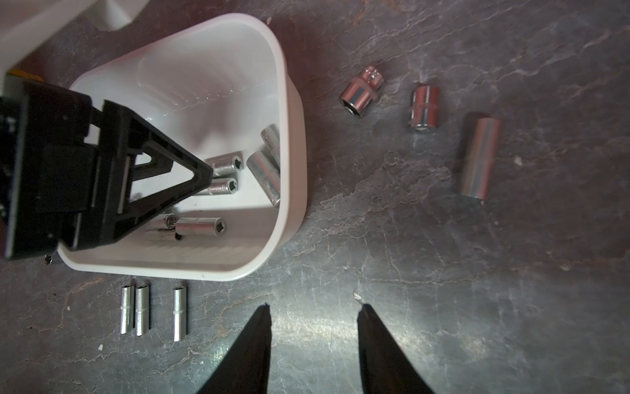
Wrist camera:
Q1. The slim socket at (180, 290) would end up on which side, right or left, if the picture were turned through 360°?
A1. left

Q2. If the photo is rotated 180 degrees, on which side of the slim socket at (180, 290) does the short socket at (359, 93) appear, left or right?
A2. left

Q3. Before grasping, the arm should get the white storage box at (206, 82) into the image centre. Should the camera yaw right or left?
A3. left

